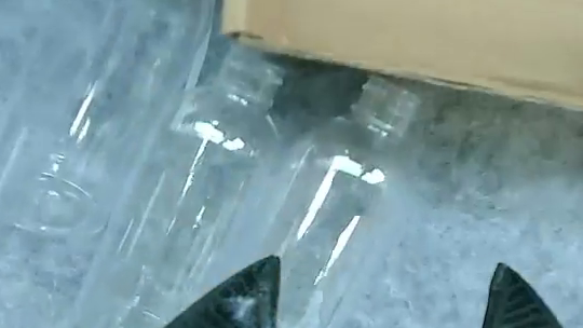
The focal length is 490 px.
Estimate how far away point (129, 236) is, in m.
0.18
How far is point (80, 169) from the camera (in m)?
0.18
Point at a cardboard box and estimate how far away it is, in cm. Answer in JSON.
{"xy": [534, 11], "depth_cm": 15.3}
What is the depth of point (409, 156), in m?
0.17
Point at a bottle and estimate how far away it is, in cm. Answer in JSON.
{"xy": [330, 227], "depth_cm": 17.5}
